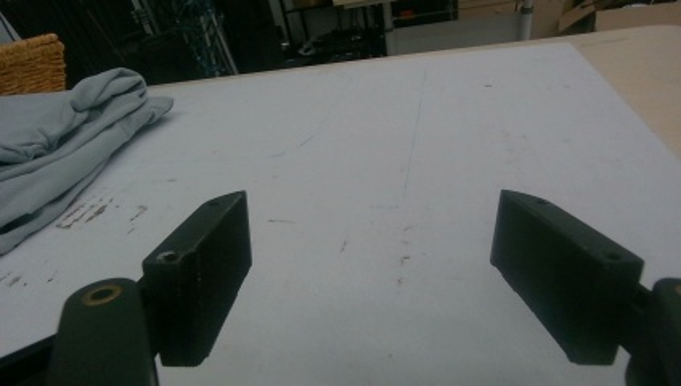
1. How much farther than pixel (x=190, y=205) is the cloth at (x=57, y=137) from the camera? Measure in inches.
2.1 inches.
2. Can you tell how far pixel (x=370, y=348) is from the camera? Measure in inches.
4.4 inches.
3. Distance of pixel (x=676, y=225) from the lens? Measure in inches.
5.1 inches.
